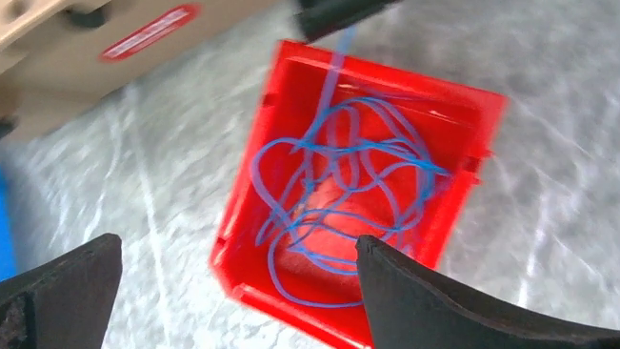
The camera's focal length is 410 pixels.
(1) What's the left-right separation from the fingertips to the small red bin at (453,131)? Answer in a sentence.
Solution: I need to move sideways to line up with the small red bin, and the move is 13.7 cm right.
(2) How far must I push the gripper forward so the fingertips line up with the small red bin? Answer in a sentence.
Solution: The approach depth from the fingertips to the small red bin is about 12.0 cm.
